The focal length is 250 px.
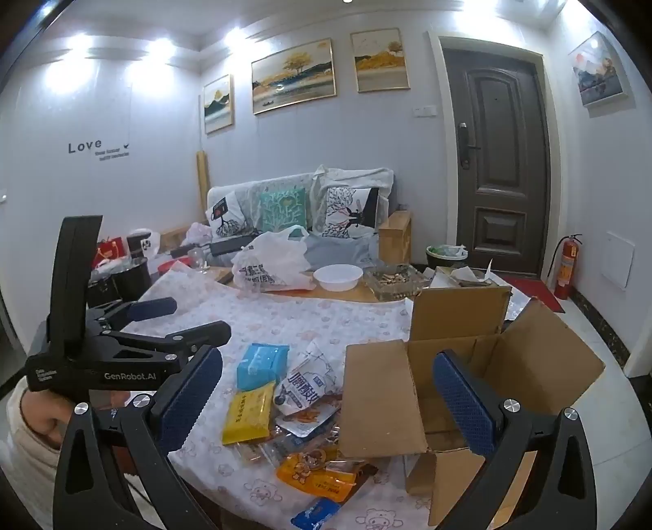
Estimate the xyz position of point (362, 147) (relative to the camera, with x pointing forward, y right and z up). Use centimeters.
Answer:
(170.5, 28.4, 98.8)

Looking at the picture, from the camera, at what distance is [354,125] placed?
165.7cm

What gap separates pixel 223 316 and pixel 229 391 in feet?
0.907

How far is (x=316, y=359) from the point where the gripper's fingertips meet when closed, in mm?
224

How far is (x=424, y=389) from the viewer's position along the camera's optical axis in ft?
1.024

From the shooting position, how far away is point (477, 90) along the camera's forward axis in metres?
1.319

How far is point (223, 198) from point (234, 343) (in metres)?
1.981

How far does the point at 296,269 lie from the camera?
2.314ft

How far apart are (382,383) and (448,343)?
114 millimetres

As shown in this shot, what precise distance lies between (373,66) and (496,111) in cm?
106.5

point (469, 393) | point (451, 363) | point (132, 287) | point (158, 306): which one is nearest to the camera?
point (469, 393)

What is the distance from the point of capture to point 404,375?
0.233m

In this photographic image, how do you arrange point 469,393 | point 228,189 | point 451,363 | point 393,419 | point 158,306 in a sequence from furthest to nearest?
point 228,189
point 158,306
point 393,419
point 451,363
point 469,393

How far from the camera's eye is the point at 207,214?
2.162 m

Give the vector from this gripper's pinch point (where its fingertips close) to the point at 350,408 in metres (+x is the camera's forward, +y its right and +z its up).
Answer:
(0.073, 0.022, -0.080)

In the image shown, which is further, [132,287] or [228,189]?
[228,189]

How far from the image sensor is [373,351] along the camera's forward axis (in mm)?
273

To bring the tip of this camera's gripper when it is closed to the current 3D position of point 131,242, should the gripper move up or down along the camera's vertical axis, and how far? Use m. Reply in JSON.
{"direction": "up", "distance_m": 0.171}

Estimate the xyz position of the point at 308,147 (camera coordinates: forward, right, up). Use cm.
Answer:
(184.7, -12.9, 106.2)

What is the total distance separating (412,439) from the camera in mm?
163

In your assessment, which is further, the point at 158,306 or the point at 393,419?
the point at 158,306

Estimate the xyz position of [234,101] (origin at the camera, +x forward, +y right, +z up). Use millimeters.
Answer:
(1877, -880, 1721)

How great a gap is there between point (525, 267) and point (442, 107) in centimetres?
153.4

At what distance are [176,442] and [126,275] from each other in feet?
2.628

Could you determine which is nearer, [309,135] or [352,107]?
[352,107]

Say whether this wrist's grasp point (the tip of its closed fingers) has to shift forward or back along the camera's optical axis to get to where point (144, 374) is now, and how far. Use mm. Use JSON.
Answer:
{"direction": "back", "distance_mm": 26}

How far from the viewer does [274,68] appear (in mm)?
1624
